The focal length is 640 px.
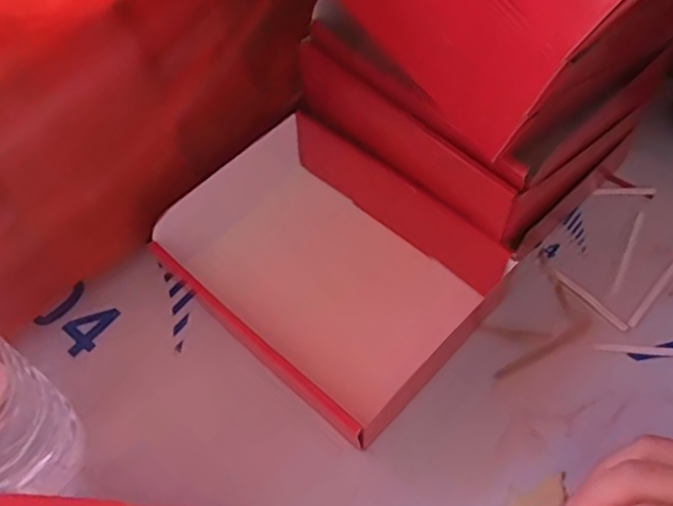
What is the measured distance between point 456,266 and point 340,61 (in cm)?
14.5

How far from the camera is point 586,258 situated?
1.346ft

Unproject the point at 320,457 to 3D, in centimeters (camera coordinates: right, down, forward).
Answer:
(-0.8, 10.8, 33.9)

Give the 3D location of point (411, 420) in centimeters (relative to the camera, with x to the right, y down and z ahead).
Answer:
(4.1, 9.3, 35.5)

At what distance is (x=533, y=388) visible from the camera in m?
0.364

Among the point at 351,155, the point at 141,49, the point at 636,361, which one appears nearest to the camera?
the point at 141,49

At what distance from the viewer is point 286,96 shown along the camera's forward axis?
1.439 ft

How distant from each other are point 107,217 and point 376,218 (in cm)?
17.1

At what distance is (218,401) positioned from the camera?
1.197ft

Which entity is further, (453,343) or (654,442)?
(453,343)

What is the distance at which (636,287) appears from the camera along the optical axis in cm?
39.6

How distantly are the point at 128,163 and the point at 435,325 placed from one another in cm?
20.4

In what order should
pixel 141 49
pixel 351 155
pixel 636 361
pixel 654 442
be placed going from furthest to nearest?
pixel 351 155 → pixel 636 361 → pixel 141 49 → pixel 654 442

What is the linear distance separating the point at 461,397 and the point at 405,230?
11.3 cm

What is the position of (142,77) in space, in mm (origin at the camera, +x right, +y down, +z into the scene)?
(-103, -93, 340)

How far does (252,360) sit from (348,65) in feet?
0.609

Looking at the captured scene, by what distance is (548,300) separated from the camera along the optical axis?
39.4cm

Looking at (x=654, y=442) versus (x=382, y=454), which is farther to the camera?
(x=382, y=454)

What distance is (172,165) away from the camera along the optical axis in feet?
1.286

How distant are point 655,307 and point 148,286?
1.035 ft

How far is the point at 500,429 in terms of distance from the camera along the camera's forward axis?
1.160ft

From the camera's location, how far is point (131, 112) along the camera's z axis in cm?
35.1
